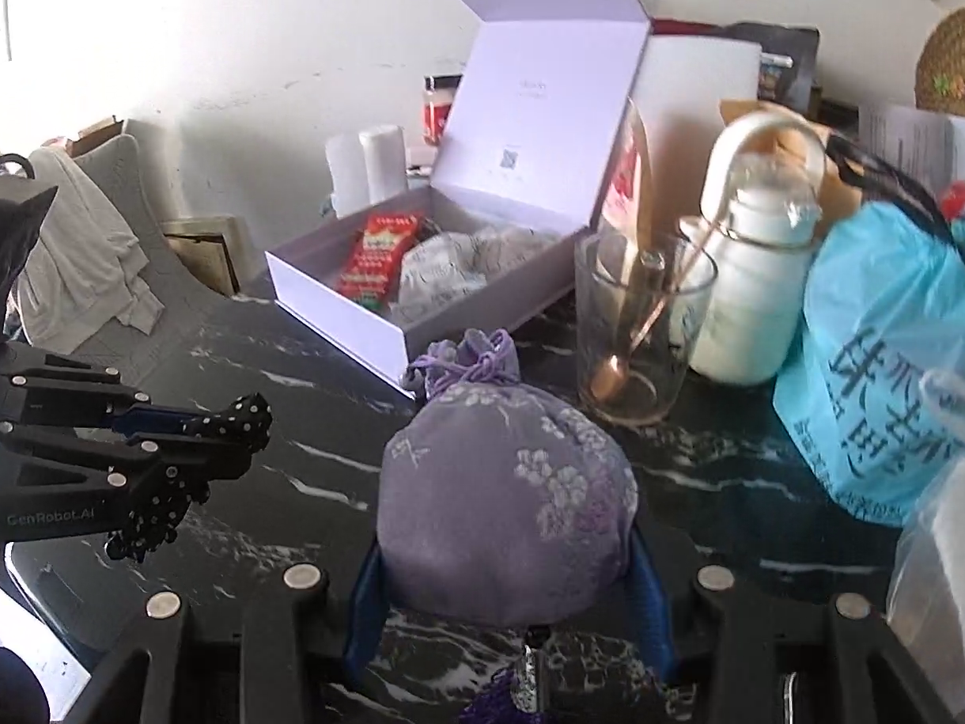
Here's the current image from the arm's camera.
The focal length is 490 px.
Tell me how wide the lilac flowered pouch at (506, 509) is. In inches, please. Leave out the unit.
2.2
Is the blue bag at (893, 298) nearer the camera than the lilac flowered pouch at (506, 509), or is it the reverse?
lilac flowered pouch
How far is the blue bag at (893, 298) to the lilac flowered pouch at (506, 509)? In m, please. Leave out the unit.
0.235
